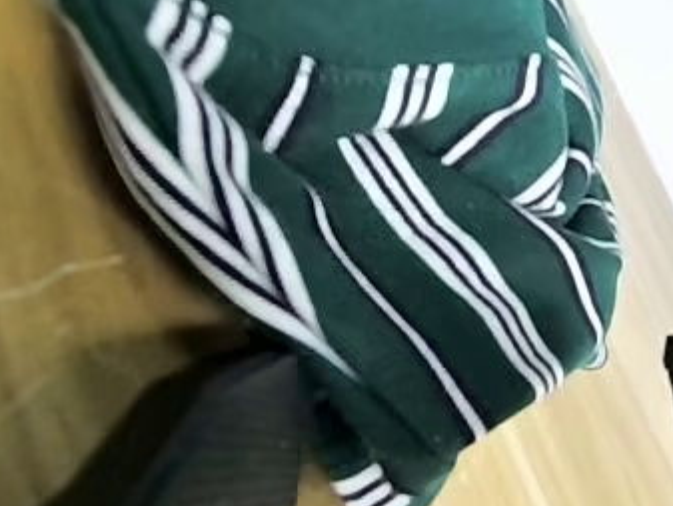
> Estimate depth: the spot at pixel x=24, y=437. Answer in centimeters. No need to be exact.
9 centimeters
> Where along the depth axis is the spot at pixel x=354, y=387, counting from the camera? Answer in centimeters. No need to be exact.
11 centimeters
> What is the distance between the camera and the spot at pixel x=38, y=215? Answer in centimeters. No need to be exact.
10 centimeters
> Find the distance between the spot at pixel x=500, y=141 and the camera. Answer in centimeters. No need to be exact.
15 centimeters
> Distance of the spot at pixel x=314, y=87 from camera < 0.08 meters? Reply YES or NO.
NO
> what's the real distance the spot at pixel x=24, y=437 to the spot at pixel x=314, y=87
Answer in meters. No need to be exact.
0.08 meters
